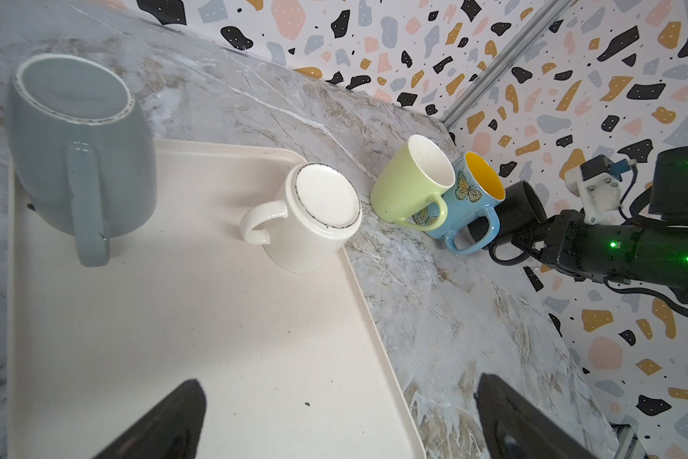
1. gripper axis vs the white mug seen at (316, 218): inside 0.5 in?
no
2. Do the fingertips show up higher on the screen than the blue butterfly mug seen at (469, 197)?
No.
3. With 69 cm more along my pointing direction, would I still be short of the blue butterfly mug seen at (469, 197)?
no
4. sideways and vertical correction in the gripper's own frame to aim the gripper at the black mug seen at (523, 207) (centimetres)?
Go 27.0 cm right and 6.2 cm down.
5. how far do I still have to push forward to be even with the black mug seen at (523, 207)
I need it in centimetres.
32.3 cm from the fingertips.
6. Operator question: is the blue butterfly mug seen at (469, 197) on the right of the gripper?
yes
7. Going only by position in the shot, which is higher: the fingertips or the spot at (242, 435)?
In the shot, the fingertips appear higher than the spot at (242, 435).
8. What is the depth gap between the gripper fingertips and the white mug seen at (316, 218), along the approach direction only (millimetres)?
156 mm.
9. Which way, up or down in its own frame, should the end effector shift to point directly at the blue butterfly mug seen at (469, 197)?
Move down.
